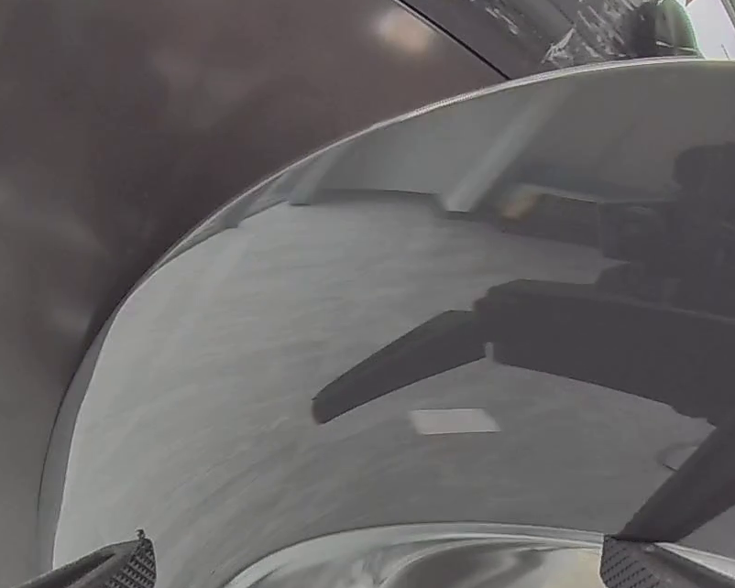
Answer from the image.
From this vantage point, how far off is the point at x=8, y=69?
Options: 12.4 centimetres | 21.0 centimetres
12.4 centimetres

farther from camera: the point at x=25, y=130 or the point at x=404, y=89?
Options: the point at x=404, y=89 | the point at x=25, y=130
the point at x=404, y=89

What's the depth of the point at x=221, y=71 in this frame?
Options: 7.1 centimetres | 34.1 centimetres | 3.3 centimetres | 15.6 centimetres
15.6 centimetres

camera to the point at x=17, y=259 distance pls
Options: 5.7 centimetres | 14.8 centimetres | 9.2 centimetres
14.8 centimetres

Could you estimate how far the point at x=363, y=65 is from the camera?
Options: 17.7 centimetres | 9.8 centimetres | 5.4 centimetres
17.7 centimetres

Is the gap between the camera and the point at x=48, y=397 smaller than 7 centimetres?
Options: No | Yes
No

